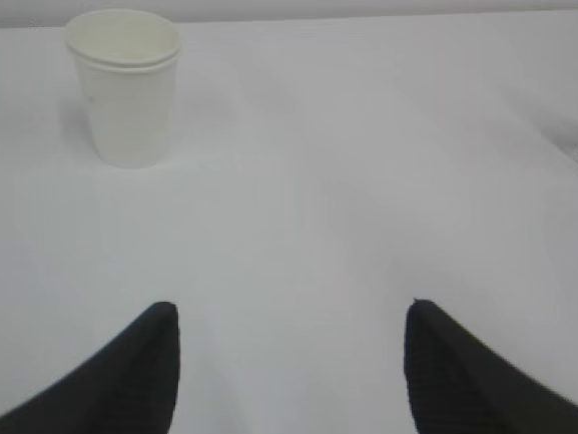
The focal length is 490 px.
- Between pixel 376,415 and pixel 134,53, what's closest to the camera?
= pixel 376,415
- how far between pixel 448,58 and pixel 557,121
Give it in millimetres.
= 141
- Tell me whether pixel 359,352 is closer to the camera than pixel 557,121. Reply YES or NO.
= YES
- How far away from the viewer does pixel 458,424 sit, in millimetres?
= 90
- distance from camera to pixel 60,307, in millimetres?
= 266
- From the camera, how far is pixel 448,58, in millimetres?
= 568
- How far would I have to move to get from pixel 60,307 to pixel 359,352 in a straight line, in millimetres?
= 163
